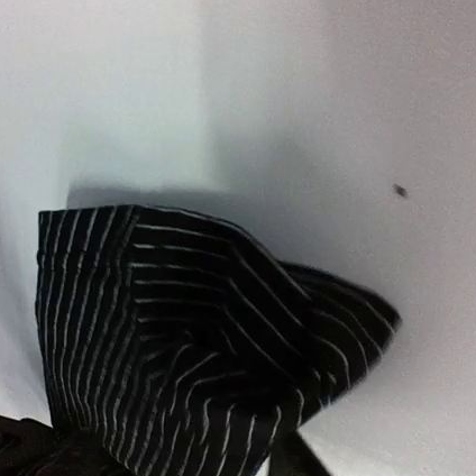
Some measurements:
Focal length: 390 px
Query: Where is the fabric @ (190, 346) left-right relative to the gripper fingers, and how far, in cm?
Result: right 0.2 cm
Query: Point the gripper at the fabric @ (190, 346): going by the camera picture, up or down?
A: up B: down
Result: A
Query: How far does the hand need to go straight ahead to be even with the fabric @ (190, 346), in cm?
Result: 1.3 cm
